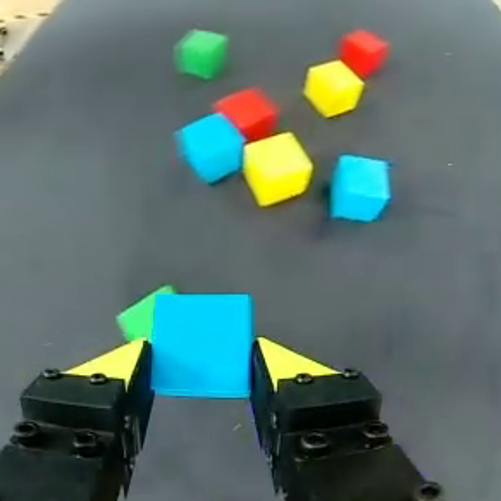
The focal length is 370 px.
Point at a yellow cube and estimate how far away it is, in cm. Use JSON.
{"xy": [278, 167], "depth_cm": 21.6}
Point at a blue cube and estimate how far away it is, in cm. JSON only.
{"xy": [200, 340], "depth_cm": 10.2}
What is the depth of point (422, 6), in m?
0.378
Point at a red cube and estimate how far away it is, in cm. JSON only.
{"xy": [247, 107], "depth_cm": 24.2}
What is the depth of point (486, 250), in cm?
21.3
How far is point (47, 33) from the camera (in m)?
0.357
